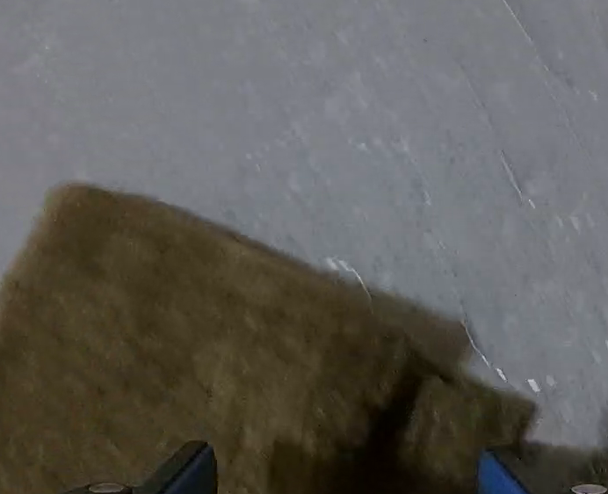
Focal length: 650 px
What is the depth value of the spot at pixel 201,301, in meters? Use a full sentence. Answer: From the viewpoint of this photo, the spot at pixel 201,301 is 0.229 m away.
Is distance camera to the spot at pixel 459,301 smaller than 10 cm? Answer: Nope.
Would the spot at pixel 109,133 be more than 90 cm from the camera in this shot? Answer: Nope.
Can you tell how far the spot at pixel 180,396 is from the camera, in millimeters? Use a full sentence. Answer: The distance from the camera to the spot at pixel 180,396 is 214 mm.
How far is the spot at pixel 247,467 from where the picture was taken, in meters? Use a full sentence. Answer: Relative to the camera, the spot at pixel 247,467 sits at a depth of 0.186 m.
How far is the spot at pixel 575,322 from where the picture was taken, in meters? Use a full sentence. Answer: The spot at pixel 575,322 has a depth from the camera of 0.173 m.
